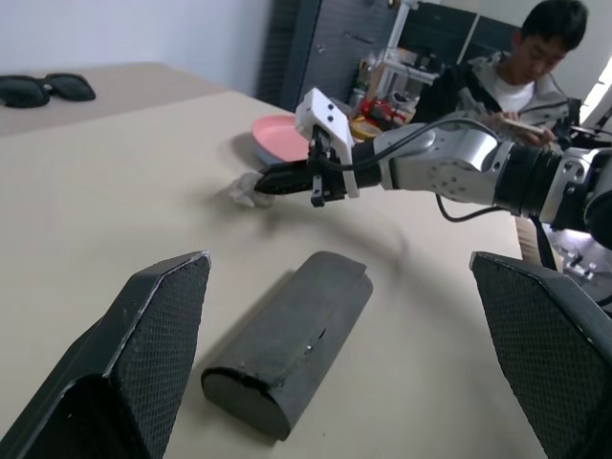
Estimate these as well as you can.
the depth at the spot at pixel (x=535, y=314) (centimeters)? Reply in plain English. Estimated at 7.4 cm.
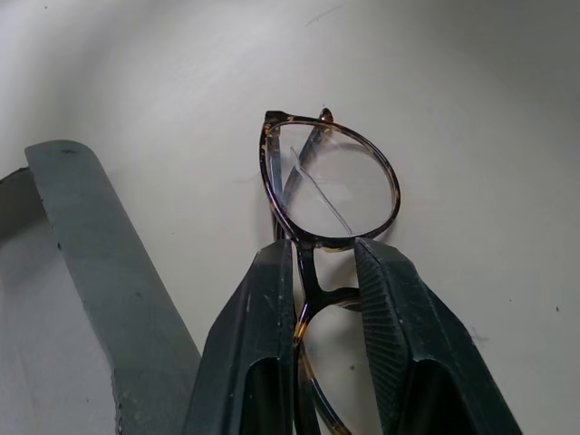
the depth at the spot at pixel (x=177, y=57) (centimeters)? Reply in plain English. Estimated at 18.3 cm.
